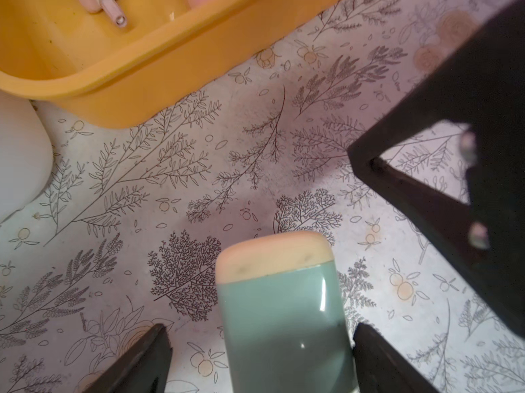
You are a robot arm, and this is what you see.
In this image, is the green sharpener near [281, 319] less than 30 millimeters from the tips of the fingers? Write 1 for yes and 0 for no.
1
